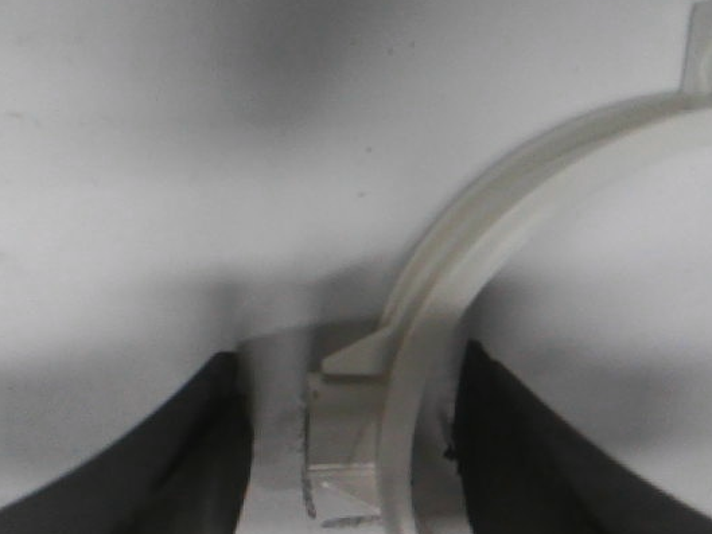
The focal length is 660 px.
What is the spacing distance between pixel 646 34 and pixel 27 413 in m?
0.128

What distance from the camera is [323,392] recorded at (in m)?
0.114

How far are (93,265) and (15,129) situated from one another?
0.082ft

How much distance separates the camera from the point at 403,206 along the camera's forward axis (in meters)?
0.118

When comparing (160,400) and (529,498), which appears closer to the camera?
(529,498)

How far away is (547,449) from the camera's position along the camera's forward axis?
8.8 cm

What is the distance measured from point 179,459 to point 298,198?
4.9cm

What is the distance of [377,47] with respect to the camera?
11.0 cm

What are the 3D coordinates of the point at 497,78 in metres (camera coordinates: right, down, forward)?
(0.024, -0.032, 0.113)

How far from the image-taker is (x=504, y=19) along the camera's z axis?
110 millimetres

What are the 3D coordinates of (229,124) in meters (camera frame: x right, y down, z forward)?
(-0.021, -0.024, 0.111)

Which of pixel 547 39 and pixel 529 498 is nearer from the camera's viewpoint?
pixel 529 498

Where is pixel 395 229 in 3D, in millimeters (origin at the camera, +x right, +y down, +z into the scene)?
(7, -7, 119)

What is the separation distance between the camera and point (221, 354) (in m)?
0.118

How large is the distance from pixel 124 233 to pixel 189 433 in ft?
0.132

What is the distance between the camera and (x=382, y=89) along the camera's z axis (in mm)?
112

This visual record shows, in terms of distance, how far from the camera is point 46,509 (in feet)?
0.236

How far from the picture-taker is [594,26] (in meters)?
0.112

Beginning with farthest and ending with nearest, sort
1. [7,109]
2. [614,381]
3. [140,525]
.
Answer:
1. [614,381]
2. [7,109]
3. [140,525]

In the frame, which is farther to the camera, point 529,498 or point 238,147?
point 238,147

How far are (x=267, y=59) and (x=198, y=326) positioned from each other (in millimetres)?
48

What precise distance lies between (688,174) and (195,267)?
0.091 m

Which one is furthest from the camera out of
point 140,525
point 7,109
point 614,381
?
point 614,381
